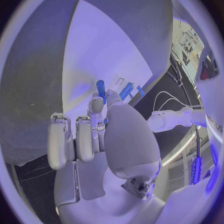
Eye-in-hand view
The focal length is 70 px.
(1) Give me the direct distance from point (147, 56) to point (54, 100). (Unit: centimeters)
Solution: 24.8
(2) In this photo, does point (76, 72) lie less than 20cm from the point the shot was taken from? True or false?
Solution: true
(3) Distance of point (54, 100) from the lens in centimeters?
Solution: 9.2
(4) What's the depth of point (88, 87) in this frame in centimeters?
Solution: 12.5
